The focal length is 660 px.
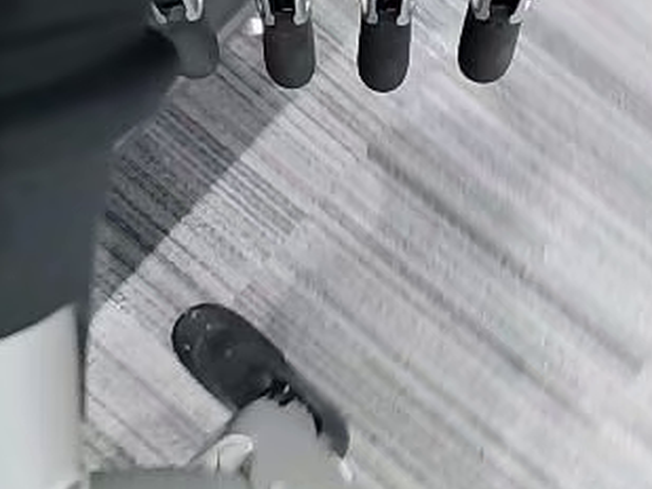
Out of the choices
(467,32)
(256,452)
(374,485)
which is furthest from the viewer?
(374,485)

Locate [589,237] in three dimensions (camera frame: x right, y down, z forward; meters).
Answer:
(0.243, -0.007, 0.612)

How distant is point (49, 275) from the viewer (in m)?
0.07

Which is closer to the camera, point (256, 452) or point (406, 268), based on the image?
point (256, 452)

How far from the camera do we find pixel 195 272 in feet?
1.99

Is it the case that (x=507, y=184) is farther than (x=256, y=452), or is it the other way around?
(x=507, y=184)

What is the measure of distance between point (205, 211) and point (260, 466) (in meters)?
0.33

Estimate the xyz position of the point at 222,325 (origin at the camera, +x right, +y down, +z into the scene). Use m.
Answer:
(-0.089, 0.069, 0.573)

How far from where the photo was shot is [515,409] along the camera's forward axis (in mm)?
593

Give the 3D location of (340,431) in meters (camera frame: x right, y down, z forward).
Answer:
(0.012, 0.159, 0.579)

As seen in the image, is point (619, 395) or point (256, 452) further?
point (619, 395)

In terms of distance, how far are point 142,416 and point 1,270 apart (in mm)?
566

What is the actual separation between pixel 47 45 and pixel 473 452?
588mm

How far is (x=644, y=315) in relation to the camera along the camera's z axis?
1.984 ft

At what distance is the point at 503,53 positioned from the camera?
0.566 feet

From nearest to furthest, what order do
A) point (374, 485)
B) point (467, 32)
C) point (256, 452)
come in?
point (467, 32)
point (256, 452)
point (374, 485)

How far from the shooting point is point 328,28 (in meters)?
0.64

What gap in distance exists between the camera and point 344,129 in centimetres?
62.3

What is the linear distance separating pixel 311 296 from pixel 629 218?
30.6 centimetres

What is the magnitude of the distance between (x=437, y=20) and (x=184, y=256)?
332 millimetres

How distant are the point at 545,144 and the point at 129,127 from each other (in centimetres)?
60.2

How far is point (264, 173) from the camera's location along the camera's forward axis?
0.62m

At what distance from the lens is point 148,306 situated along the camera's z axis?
0.60m
